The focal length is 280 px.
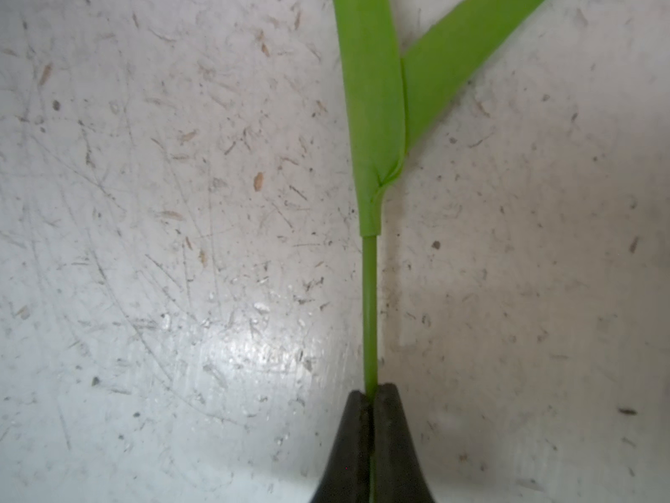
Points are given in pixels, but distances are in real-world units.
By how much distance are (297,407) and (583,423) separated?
0.102 meters

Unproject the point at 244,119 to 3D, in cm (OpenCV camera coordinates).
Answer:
(-3.3, -4.7, 11.0)

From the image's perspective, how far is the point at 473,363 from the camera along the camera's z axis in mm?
98

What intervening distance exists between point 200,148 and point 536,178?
0.407 ft

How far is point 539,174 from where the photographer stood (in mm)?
92

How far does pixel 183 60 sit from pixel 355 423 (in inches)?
5.27

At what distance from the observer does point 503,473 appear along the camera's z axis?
0.097m

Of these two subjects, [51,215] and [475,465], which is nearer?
[475,465]

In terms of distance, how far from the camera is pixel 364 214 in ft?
0.295

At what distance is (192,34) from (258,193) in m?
0.062

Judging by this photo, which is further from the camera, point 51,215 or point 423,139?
point 51,215

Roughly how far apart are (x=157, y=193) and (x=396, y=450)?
11.6cm

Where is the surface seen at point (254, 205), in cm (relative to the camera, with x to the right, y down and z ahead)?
(-2.9, -1.6, 11.0)

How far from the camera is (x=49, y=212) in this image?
4.94 inches

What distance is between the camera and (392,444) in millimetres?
71

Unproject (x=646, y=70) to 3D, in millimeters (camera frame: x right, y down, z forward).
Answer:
(109, -59, 85)

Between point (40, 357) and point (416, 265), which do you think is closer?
point (416, 265)

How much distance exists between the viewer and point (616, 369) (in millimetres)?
89

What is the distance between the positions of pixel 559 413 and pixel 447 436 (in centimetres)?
4.0

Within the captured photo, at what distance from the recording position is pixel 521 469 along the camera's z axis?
3.76 inches

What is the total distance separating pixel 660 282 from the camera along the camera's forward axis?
3.36 inches
